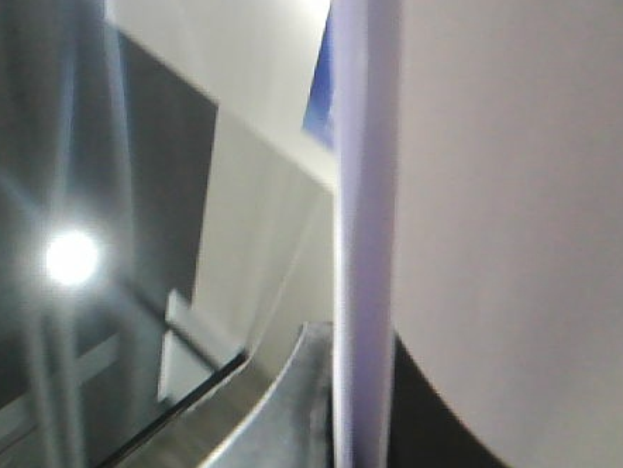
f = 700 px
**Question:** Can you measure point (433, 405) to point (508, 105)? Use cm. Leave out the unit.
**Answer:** 61.1

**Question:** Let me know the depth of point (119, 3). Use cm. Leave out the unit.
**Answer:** 255.6

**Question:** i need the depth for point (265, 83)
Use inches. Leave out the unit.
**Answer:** 88.4

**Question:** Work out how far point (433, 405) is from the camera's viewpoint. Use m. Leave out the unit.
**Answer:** 0.089

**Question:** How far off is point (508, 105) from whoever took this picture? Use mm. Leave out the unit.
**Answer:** 658

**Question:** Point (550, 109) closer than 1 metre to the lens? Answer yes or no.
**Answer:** Yes.

